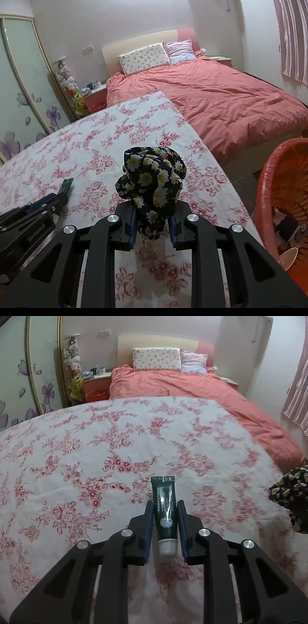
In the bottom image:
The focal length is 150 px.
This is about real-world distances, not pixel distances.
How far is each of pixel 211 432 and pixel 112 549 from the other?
0.239 metres

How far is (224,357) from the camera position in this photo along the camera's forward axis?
1.730 m

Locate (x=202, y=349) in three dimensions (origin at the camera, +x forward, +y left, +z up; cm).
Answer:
(155.9, -69.6, 185.6)

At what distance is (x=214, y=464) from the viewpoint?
185mm

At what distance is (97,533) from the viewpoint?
122 millimetres

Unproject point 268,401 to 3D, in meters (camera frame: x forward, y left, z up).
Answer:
(1.847, -2.092, 1.299)

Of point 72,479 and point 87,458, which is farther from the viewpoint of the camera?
point 87,458

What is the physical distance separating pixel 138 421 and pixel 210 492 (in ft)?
0.553

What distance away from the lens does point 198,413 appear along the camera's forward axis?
283mm

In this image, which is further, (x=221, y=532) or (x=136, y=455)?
(x=136, y=455)

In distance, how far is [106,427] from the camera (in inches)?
9.11

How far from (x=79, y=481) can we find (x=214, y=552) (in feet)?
0.518

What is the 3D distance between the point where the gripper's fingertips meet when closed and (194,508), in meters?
0.034

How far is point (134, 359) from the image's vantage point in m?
1.475

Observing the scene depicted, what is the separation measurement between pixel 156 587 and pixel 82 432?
0.785 ft

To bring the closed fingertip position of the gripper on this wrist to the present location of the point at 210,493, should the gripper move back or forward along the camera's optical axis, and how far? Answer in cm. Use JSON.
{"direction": "forward", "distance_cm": 2.7}

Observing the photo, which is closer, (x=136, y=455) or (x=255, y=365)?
(x=136, y=455)

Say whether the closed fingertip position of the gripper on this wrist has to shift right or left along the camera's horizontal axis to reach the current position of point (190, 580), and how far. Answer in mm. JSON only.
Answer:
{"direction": "right", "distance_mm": 19}

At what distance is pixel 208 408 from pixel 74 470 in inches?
12.16

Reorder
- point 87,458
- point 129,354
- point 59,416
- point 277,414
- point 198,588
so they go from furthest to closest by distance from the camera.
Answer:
point 277,414, point 129,354, point 59,416, point 87,458, point 198,588

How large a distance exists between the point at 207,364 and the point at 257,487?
2.405 m

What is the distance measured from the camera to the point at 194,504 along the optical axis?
0.147 m

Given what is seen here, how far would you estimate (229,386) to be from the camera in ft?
4.765

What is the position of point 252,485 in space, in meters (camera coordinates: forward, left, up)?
(0.165, -0.133, -0.021)

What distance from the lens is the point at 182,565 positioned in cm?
10.6

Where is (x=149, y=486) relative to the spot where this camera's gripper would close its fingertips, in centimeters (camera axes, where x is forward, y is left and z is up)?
(3.0, 1.6, 1.7)

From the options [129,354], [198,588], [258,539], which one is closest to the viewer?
[198,588]
